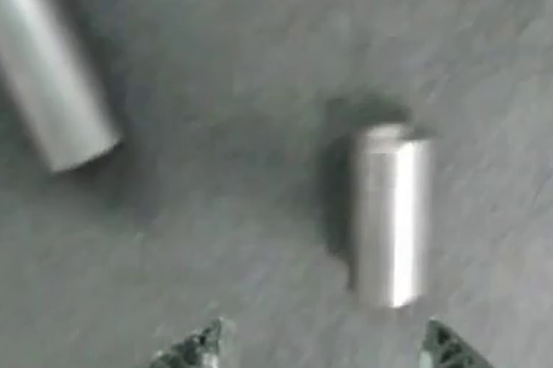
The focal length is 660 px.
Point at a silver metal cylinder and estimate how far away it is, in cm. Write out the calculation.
Location: (391, 216)
Endpoints: (388, 307), (393, 123)
Apparent size = √((393 − 388)² + (307 − 123)²) = 184 px
Physical size ≈ 3.9 cm
Depth = focal length × physical size ÷ apparent size = 660 × 3.9 ÷ 184 = 14.0 cm
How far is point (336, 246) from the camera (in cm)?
15.3
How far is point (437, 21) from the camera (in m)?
0.14
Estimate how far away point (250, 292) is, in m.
0.16
